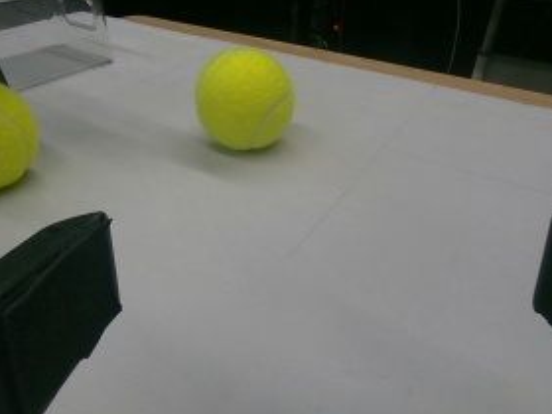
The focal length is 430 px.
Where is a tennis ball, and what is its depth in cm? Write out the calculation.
Position in the image: (245, 83)
Edges: (245, 48), (245, 148)
Span in the image = 148 - 48 = 100 px
Real span ≈ 6.3 cm
Distance = focal length * real span / span in the image = 430 * 6.3 / 100 = 27.1 cm
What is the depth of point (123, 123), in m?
0.329
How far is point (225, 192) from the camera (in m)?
0.257
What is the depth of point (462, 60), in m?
1.546
